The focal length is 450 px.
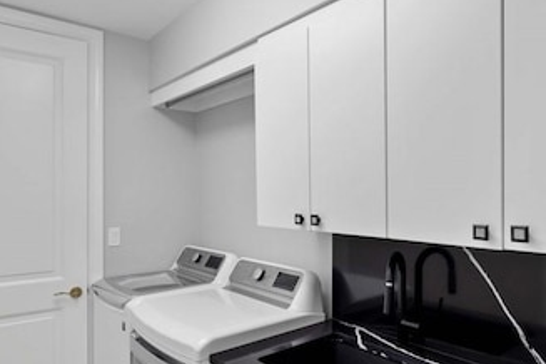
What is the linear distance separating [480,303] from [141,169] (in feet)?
6.78

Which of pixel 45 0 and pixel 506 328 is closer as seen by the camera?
pixel 506 328

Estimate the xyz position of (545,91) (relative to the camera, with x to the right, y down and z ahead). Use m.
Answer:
(0.58, -0.19, 0.92)

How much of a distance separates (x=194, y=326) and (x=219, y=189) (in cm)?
119

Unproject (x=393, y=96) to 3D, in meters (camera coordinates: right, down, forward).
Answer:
(0.34, -0.24, 1.25)

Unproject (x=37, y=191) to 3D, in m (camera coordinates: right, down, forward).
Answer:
(-1.22, 0.06, 2.44)

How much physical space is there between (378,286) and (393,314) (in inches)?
5.4

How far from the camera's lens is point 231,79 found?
2187 millimetres

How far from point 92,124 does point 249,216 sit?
102 cm

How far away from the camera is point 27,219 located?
241 cm

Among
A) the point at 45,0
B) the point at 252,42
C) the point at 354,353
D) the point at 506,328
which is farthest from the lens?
the point at 45,0

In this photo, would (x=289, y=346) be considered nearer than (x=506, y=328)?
No

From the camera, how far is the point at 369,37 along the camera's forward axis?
4.35ft

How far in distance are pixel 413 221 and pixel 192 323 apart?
0.94 meters

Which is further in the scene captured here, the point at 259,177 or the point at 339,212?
the point at 259,177

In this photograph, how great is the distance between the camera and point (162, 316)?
1796 mm

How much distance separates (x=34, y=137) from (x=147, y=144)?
0.60m

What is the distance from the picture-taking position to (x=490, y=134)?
1.03 m

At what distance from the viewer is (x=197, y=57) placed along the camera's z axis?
7.38 ft

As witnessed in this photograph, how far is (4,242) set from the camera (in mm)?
2352

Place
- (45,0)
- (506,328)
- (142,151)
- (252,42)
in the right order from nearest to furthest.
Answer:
1. (506,328)
2. (252,42)
3. (45,0)
4. (142,151)

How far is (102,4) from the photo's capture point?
2.35 metres

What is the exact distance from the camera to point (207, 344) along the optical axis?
1.49 meters
